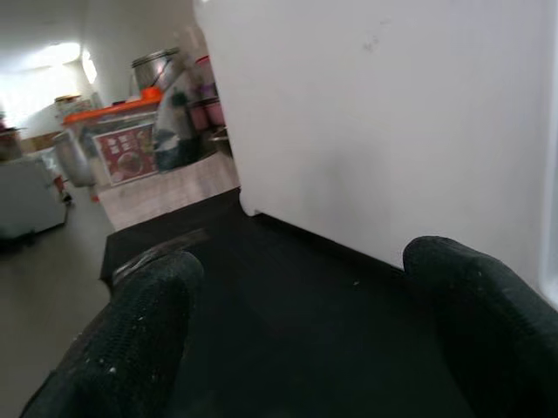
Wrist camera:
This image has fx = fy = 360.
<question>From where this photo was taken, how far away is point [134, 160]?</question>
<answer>122.0 centimetres</answer>
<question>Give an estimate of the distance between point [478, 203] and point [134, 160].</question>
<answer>116.5 centimetres</answer>
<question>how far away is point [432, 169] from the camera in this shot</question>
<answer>29.9 centimetres</answer>
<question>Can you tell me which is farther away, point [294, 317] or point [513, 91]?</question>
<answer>point [294, 317]</answer>
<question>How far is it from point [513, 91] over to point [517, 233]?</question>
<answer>10.1 centimetres</answer>
